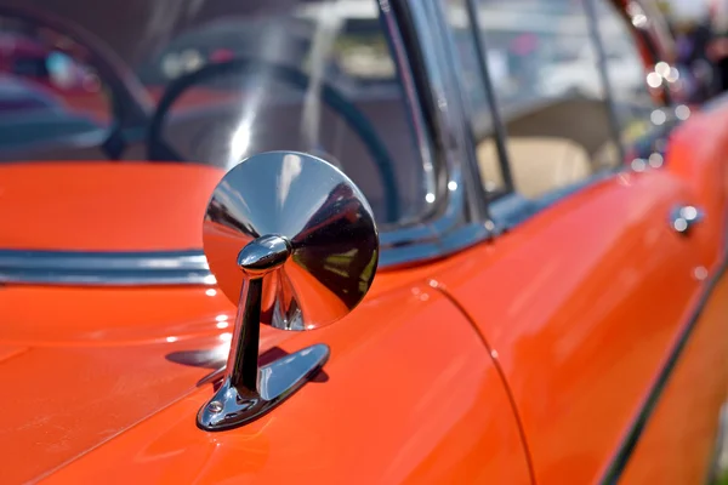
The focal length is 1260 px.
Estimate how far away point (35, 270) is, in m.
0.935
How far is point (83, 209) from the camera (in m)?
0.987
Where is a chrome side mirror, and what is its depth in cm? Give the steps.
Pixel: (283, 270)
Opposite edges: (249, 421), (310, 157)
Apparent size = sqrt((310 - 249)**2 + (421 - 157)**2) = 271 px
True size ~ 16.3 cm
Distance from the camera = focal length * true size / apparent size = 1260 * 16.3 / 271 = 75.8 cm
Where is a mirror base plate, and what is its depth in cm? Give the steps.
Pixel: (266, 393)
Opposite edges: (199, 427), (329, 351)
Apparent size = sqrt((329 - 199)**2 + (427 - 351)**2) = 151 px
True size ~ 9.3 cm
Distance from the camera = focal length * true size / apparent size = 1260 * 9.3 / 151 = 77.6 cm
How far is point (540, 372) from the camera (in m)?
0.955
